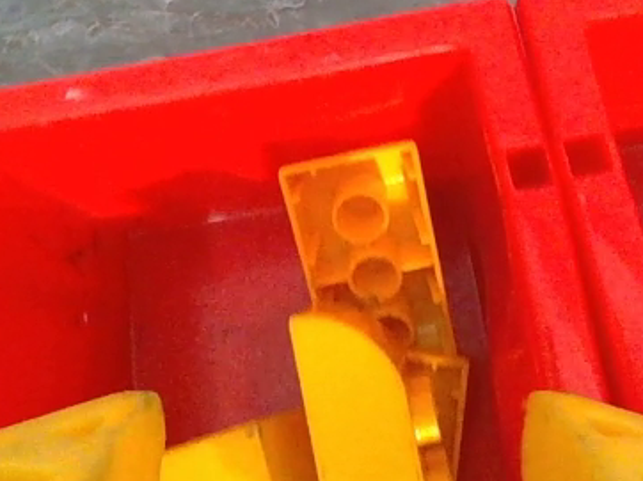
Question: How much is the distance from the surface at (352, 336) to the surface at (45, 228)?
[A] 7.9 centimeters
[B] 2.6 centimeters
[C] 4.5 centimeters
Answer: A

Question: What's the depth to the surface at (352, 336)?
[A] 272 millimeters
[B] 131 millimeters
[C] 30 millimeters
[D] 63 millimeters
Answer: B

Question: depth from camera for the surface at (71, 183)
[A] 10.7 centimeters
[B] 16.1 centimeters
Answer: B

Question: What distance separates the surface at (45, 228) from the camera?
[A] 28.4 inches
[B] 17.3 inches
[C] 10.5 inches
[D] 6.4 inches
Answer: D

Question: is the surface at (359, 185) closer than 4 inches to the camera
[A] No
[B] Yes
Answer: A

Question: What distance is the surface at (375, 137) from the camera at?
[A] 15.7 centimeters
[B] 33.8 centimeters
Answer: A

